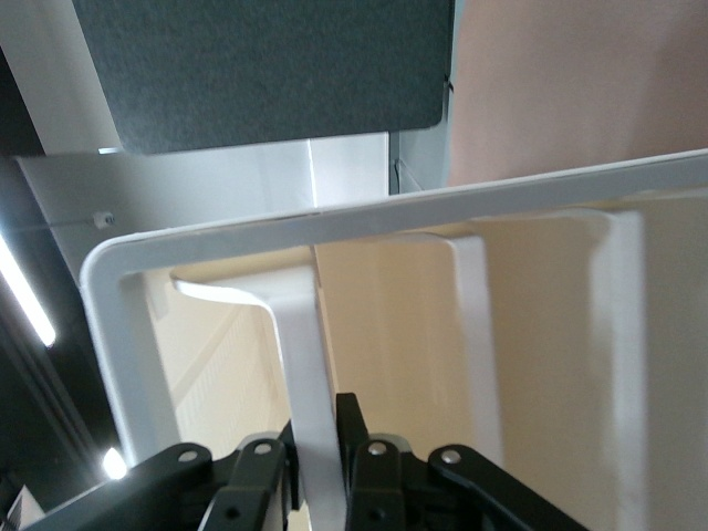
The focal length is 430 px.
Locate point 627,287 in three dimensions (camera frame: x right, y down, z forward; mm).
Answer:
(114, 7, 179)

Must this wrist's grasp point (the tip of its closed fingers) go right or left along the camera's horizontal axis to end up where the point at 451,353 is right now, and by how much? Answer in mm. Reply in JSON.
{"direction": "right", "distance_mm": 51}

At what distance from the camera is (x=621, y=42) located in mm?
283

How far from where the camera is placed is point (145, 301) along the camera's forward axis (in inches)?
6.33

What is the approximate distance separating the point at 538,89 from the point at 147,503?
41.8cm

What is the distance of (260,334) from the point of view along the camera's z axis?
0.967 feet

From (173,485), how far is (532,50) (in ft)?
1.408

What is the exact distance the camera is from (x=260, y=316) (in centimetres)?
29.4

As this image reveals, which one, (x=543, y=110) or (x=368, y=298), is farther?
(x=543, y=110)

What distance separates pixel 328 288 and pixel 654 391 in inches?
7.41

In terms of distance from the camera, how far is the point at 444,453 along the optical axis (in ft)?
0.380

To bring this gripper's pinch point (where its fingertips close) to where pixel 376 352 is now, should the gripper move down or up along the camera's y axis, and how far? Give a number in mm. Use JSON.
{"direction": "up", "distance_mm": 22}

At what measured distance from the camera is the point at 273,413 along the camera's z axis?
0.975ft

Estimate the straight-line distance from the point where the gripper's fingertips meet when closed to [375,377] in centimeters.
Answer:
5.5

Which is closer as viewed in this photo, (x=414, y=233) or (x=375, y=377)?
(x=414, y=233)

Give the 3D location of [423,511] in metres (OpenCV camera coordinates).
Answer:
(0.017, 0.062, 0.109)

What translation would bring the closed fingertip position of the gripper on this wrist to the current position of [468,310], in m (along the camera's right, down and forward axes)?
(0.055, -0.046, 0.007)

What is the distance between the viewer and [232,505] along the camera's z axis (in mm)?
88

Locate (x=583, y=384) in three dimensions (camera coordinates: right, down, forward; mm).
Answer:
(113, 57, 213)

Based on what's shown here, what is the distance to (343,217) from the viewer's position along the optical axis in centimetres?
15.2

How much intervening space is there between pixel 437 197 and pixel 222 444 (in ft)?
0.543

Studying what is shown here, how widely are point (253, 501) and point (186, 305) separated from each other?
127 mm

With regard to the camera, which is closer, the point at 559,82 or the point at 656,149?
the point at 656,149

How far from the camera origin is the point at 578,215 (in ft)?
0.586

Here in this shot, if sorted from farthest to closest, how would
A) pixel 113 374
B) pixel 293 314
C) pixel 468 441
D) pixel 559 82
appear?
pixel 559 82
pixel 468 441
pixel 113 374
pixel 293 314

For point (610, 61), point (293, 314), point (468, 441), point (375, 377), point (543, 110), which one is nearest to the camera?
point (293, 314)

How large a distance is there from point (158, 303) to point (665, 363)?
254 mm
